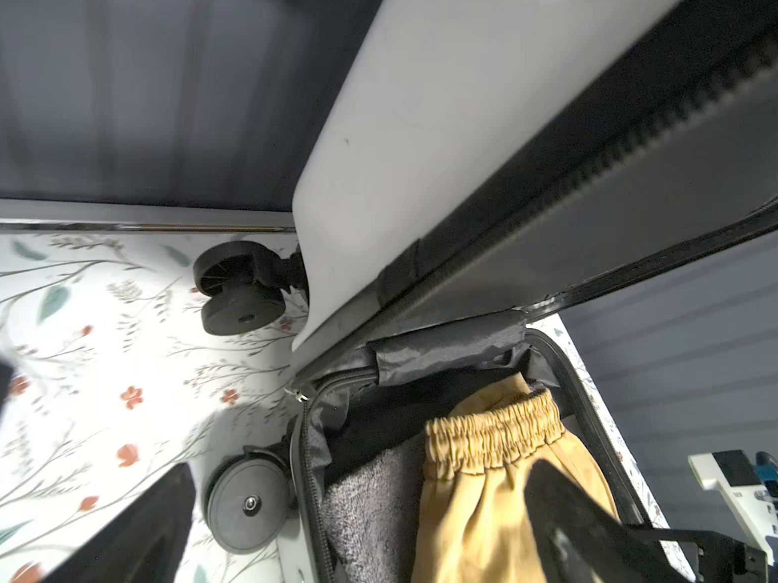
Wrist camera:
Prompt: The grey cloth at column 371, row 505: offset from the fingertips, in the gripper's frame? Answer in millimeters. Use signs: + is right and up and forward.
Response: (+10, -135, +79)

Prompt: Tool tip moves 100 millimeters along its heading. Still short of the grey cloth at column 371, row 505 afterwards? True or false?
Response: False.

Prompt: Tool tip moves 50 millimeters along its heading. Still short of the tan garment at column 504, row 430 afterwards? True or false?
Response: True.

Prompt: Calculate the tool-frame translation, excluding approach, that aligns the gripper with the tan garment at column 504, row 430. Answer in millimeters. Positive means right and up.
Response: (+103, -100)

